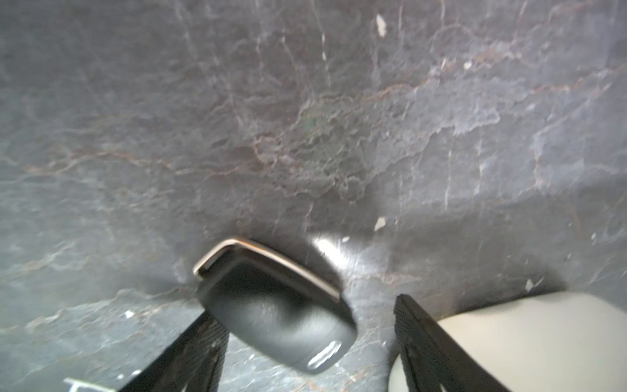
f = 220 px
How far is the black car key seen at (273,302) laterally from where the fingertips are?
left by 1.5 centimeters
Gripper vs the black car key seen at (273,302) in the camera picture: move up or move down to point straight at it?
Options: down | up
up
How far is the black car key seen at (273,302) from where the picture was taken?
Options: 4.5 centimeters | 2.5 centimeters | 1.4 centimeters | 8.2 centimeters
8.2 centimeters
